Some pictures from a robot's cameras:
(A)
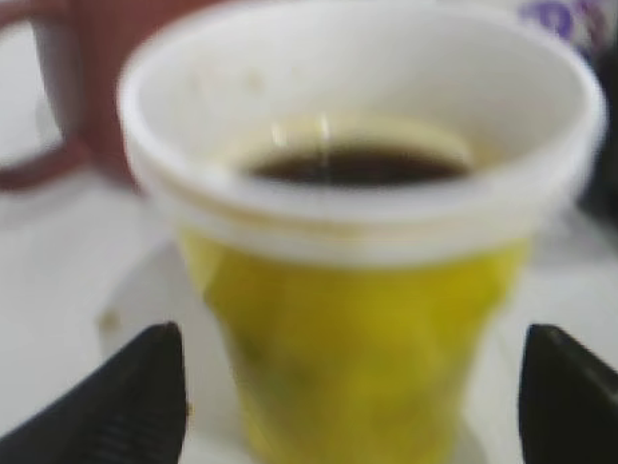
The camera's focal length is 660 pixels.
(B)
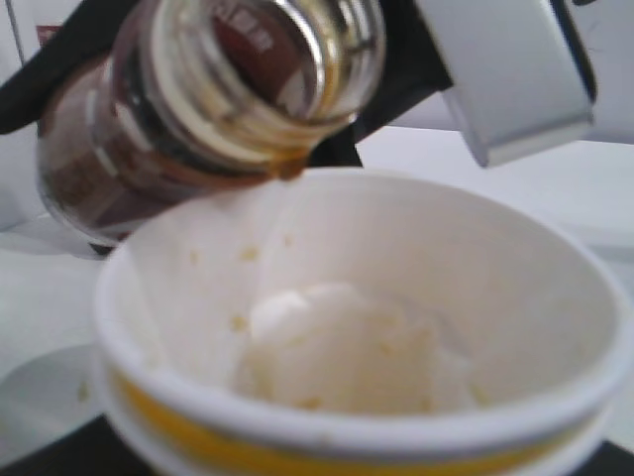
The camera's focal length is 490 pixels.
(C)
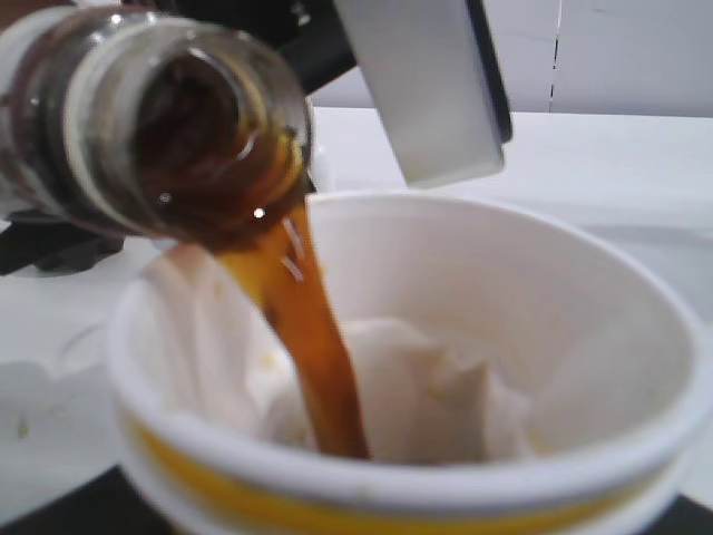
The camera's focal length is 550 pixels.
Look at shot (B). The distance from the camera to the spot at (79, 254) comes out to 35.3 centimeters.
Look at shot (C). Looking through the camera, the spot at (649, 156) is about 44.0 centimeters away.
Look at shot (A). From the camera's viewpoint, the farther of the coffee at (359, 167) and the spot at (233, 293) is the coffee at (359, 167).
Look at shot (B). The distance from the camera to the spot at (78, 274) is 32.6 centimeters.
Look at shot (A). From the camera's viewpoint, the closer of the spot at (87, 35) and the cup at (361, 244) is the cup at (361, 244).
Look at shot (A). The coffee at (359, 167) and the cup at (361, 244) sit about 5.6 centimeters from each other.
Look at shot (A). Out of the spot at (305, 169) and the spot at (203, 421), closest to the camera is the spot at (305, 169).
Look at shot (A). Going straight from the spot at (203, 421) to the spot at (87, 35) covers 10.7 centimeters.
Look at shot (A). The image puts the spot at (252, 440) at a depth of 14.1 centimeters.
